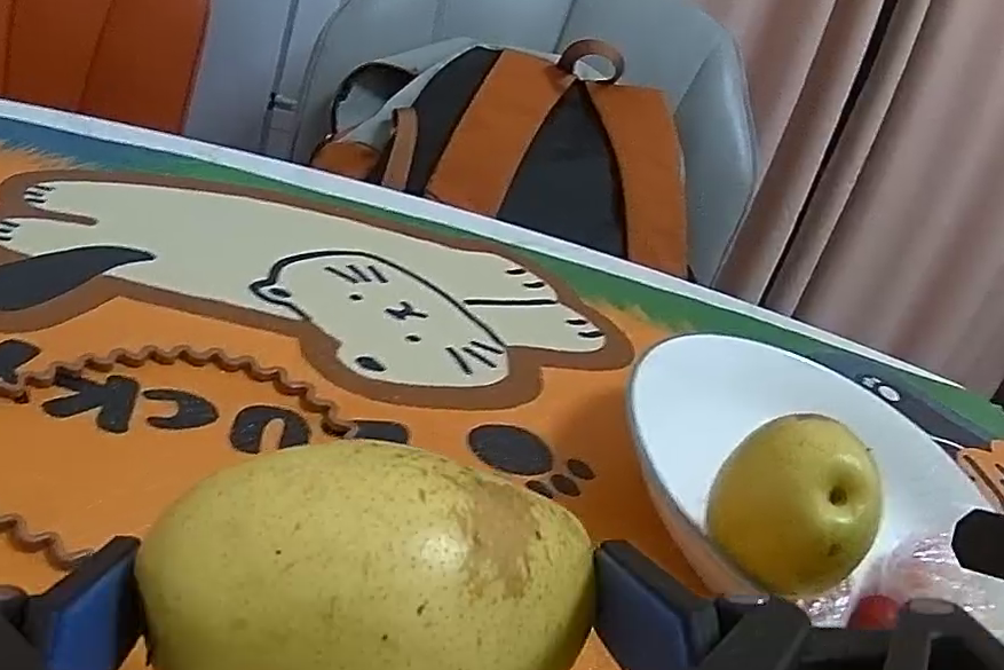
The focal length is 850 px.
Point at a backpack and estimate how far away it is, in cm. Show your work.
Location: (495, 131)
Edge pixels: (353, 72), (684, 172)
Apparent span = sqrt((684 - 353)**2 + (172 - 72)**2) = 346 px
Actual span ~ 33.7 cm
Depth = focal length * actual span / apparent span = 850 * 33.7 / 346 = 82.8 cm
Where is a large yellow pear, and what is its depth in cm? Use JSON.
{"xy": [355, 606], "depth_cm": 11.3}
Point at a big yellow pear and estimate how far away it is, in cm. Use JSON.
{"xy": [793, 503], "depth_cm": 23.4}
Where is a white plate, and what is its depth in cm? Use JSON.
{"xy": [698, 394], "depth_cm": 36.8}
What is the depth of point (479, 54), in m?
0.819
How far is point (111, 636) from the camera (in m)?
0.120
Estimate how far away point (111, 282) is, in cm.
37.1
